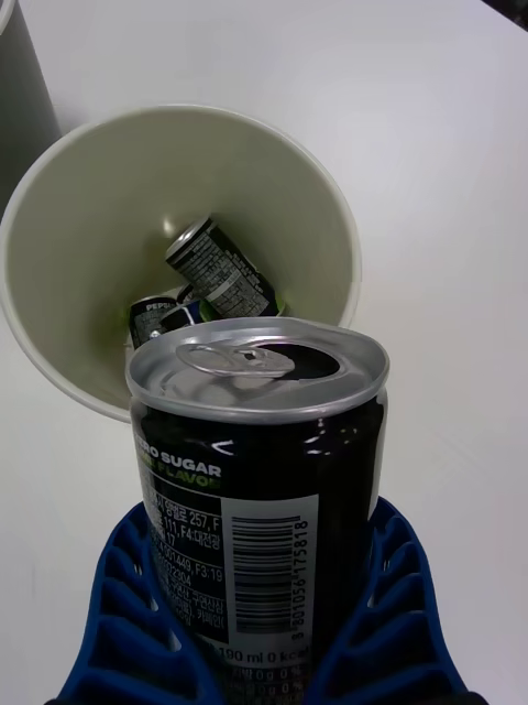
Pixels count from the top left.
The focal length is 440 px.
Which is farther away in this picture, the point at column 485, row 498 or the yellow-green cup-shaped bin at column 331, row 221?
point at column 485, row 498
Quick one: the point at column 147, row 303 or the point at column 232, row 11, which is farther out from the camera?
point at column 232, row 11
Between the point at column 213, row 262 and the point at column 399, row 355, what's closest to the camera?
point at column 213, row 262
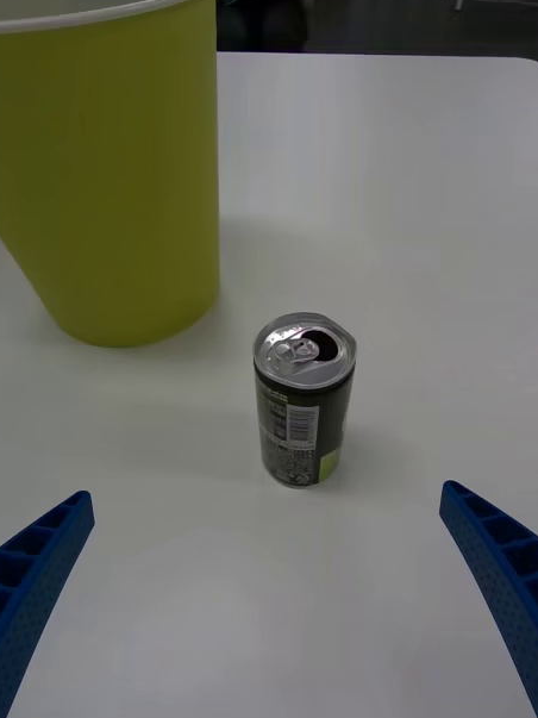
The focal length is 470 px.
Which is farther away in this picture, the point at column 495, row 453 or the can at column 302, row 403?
point at column 495, row 453
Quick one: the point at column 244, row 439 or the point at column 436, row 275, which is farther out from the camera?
point at column 436, row 275
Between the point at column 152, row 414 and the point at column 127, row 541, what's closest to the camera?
point at column 127, row 541
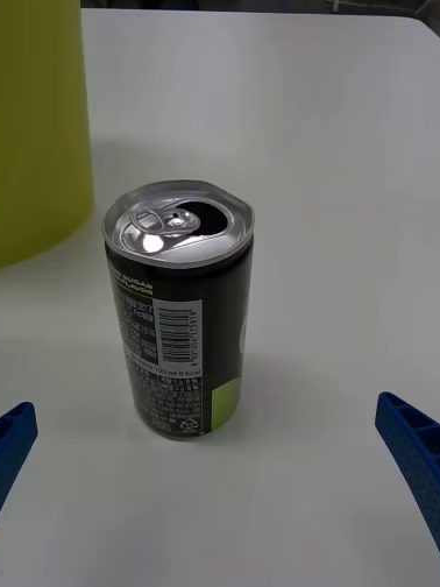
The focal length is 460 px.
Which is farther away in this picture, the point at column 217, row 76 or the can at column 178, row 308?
point at column 217, row 76
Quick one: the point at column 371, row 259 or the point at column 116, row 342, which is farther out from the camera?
point at column 371, row 259
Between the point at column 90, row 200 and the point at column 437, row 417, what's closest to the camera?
point at column 437, row 417
